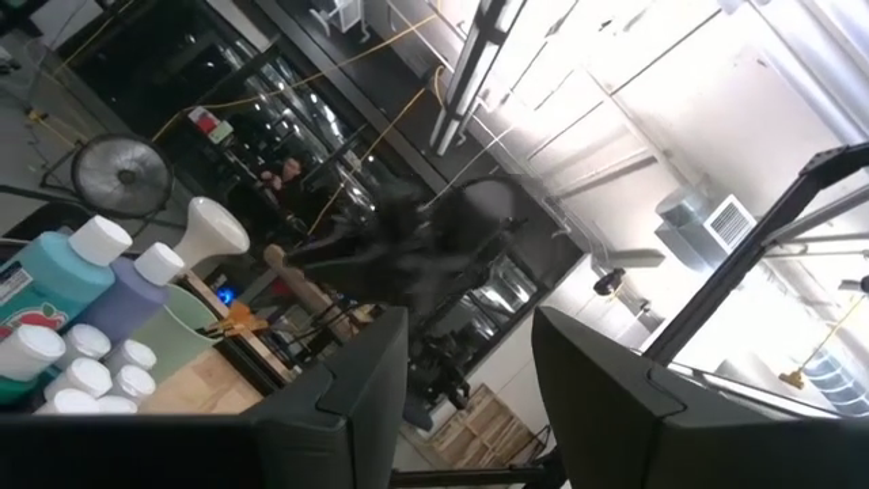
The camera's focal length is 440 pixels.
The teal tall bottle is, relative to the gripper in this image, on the left.
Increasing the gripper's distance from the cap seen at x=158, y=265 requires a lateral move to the right.
